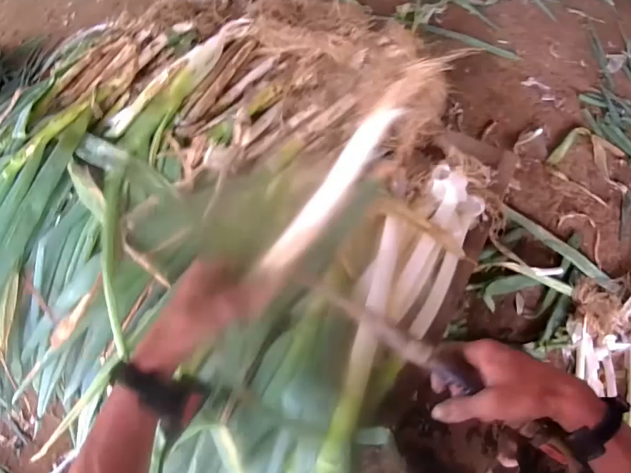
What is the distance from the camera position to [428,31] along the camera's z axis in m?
1.255

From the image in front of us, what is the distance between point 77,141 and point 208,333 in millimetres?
441

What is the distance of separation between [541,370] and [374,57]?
655 millimetres

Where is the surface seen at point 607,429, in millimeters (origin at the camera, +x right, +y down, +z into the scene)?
(249, 162, 281)

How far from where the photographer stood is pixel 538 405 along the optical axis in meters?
0.299

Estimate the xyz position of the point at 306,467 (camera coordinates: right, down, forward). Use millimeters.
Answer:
(-14, 280, 473)

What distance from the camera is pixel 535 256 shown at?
90.4 cm

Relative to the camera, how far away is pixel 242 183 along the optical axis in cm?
63.1

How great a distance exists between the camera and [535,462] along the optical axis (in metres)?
0.419

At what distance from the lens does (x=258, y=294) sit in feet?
1.324

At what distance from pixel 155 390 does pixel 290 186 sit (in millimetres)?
315

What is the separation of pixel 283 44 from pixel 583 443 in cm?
72.9

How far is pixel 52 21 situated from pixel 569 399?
2319mm

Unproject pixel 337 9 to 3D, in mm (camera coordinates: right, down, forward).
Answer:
(36, -439, 750)

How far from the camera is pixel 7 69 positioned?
1514mm

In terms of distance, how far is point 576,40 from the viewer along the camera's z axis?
1.250 m

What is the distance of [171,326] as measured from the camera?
0.365 m
